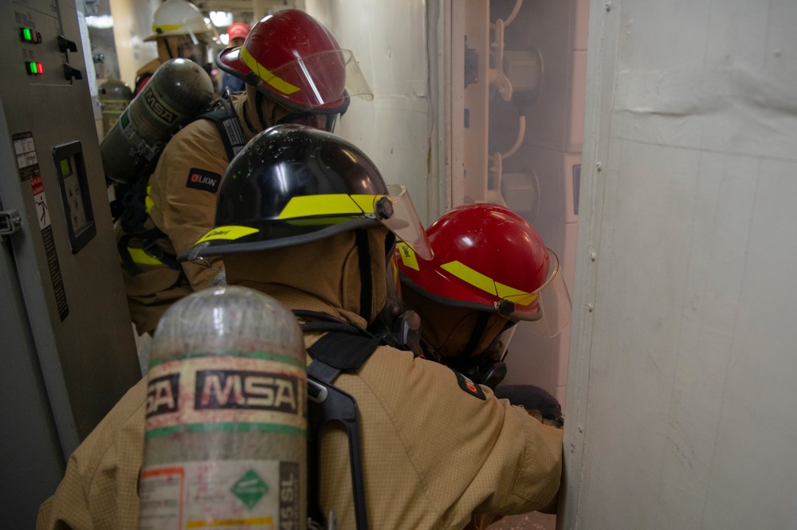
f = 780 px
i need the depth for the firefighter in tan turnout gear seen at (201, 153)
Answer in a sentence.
Seen from the camera, the firefighter in tan turnout gear seen at (201, 153) lies at a depth of 1.78 m.
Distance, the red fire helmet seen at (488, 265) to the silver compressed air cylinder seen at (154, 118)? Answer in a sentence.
The Euclidean distance from the red fire helmet seen at (488, 265) to the silver compressed air cylinder seen at (154, 118) measures 0.97 m.
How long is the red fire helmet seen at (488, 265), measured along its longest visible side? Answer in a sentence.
Judging from the image, the red fire helmet seen at (488, 265) is about 0.31 m long.
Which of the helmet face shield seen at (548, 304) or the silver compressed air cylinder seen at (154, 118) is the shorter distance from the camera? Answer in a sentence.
Between the helmet face shield seen at (548, 304) and the silver compressed air cylinder seen at (154, 118), the one that comes first in depth is the helmet face shield.
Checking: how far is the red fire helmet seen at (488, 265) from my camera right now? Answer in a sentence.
The depth of the red fire helmet seen at (488, 265) is 1.39 m.
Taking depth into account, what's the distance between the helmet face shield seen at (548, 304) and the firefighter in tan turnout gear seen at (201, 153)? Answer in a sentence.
The distance of the helmet face shield seen at (548, 304) from the firefighter in tan turnout gear seen at (201, 153) is about 0.86 m.
